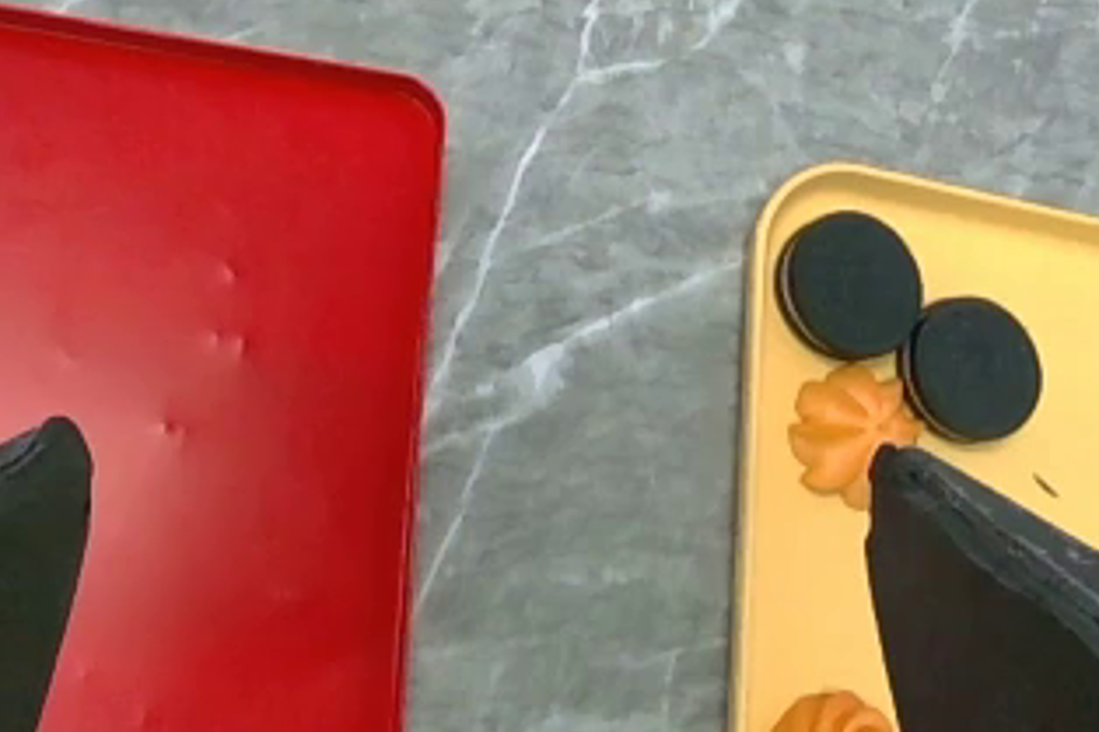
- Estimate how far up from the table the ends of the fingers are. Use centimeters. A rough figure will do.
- The tips are 22 cm up.
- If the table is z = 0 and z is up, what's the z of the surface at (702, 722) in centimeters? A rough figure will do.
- It's 0 cm up.
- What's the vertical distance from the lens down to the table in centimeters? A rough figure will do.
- The camera is at 36 cm.
